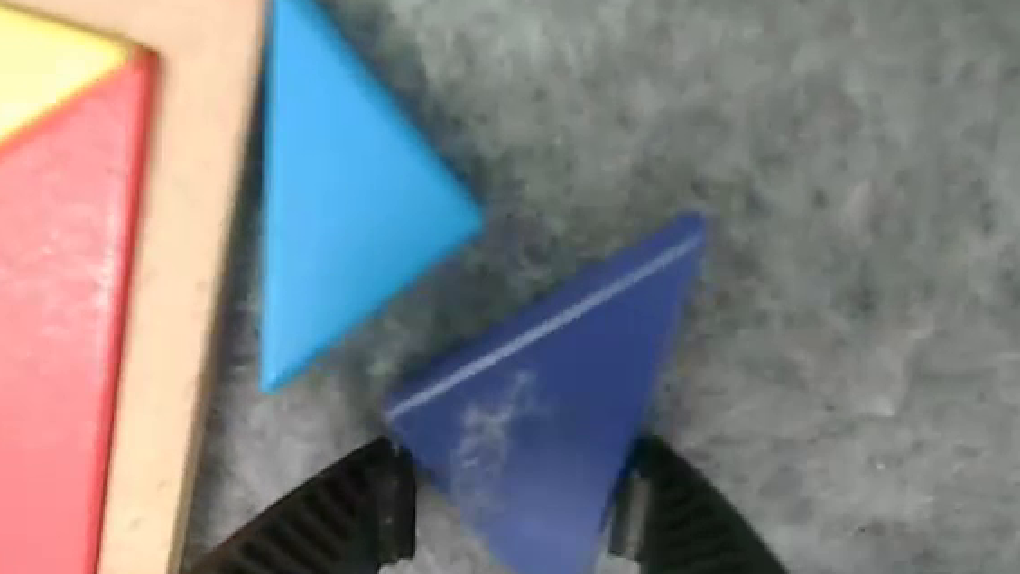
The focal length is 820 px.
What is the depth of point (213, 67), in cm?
8.9
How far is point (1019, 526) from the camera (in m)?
0.123
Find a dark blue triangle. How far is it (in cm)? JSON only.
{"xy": [522, 423], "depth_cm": 11.0}
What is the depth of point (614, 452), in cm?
11.0
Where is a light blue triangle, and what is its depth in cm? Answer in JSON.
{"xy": [365, 208], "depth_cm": 9.4}
